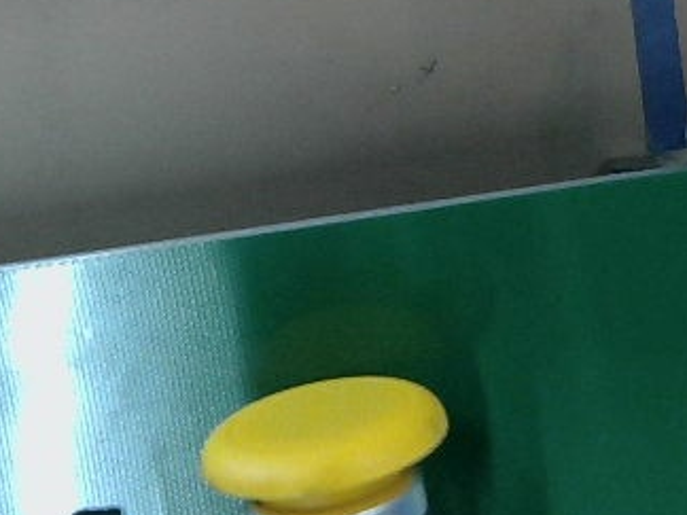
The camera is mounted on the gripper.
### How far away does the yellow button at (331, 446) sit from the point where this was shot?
0.156 metres.

